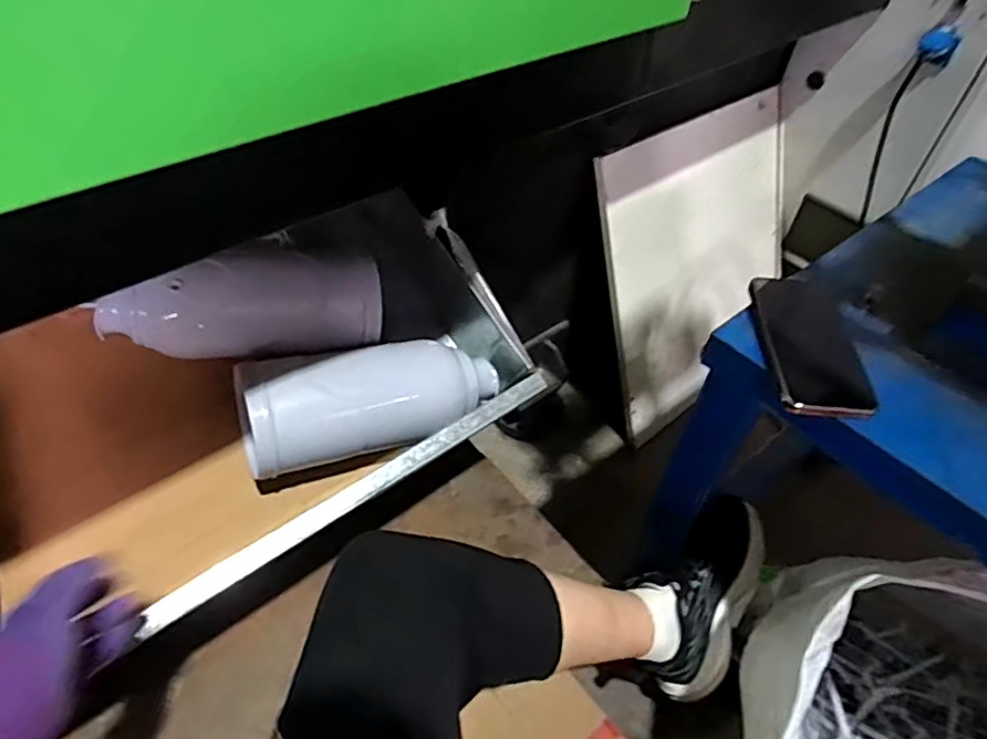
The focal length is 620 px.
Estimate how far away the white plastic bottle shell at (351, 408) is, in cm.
87.7
